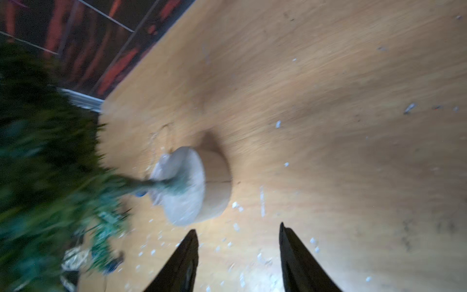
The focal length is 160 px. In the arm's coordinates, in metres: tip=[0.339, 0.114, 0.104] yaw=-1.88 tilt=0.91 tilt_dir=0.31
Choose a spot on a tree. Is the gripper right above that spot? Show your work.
Tree: at (60, 194)
Going straight down, the gripper lands at: (291, 216)
Offset right in the image: about -0.090 m
Offset up in the image: about 0.023 m
Image right, in the arm's axes = (cos(yaw), sin(yaw)) = (cos(-1.88), sin(-1.88)) = (-0.304, -0.953)
Image up, in the arm's axes = (-sin(yaw), cos(yaw)) = (0.953, -0.304)
Move = offset right * image right + offset up * image up = -0.090 * (-0.304, -0.953) + 0.023 * (0.953, -0.304) = (0.049, 0.079) m
New position = tip + move = (0.339, 0.114) + (0.049, 0.079) = (0.388, 0.193) m
Distance to move = sqrt(0.049^2 + 0.079^2) = 0.093 m
Lined up (within 0.02 m)? 0.093 >= 0.02, so no
